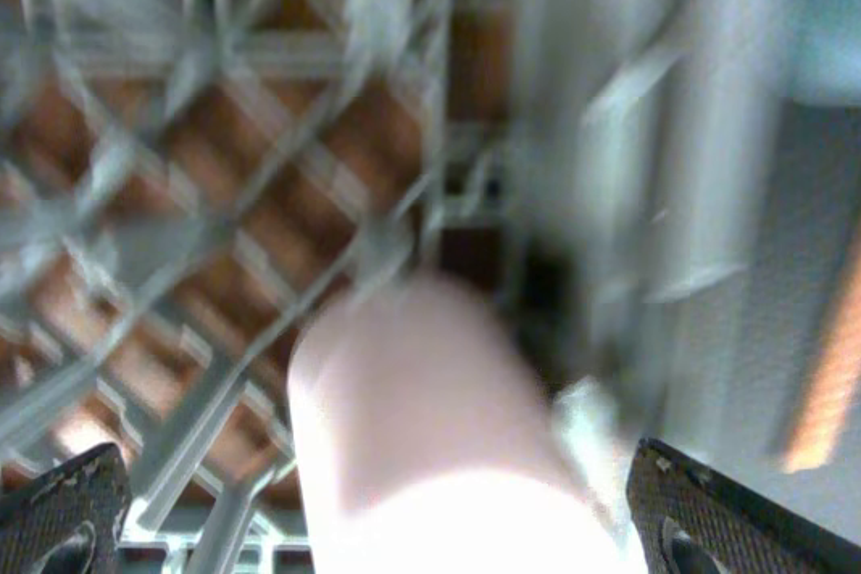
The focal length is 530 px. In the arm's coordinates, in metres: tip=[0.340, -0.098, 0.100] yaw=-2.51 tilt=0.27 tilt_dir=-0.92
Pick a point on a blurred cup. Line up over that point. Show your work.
Blurred cup: pixel (428, 429)
Going straight down, the gripper lands at: (378, 428)
Offset right in the image ≈ 0.011 m
Offset up in the image ≈ 0.001 m
Image right, in the arm's axes = (cos(yaw), sin(yaw)) = (cos(-2.51), sin(-2.51)) = (-0.807, -0.590)
Image up, in the arm's axes = (-sin(yaw), cos(yaw)) = (0.590, -0.807)
Move = offset right × image right + offset up × image up = 0.011 × (-0.807, -0.590) + 0.001 × (0.590, -0.807) = (-0.008, -0.007) m
Target = tip + move = (0.340, -0.098) + (-0.008, -0.007) = (0.332, -0.105) m
Length of the move = √((-0.008)² + (-0.007)²) = 0.011 m
Lined up before moving (within 0.02 m)? 0.011 < 0.02, so yes
